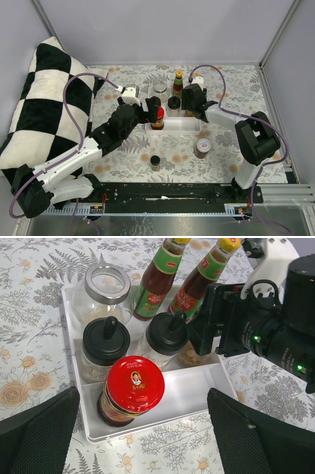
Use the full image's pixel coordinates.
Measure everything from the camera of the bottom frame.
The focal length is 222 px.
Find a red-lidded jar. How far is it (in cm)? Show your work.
Pixel: (134, 387)
Edges: (112, 366), (143, 413)
Apparent span = √((143 - 112)² + (413 - 366)²) = 56 px
True span ≈ 6.1 cm
Depth = focal length × true span / apparent span = 222 × 6.1 / 56 = 24.2 cm
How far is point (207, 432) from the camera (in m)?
0.40
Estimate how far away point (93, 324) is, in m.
0.28
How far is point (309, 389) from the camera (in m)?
0.23
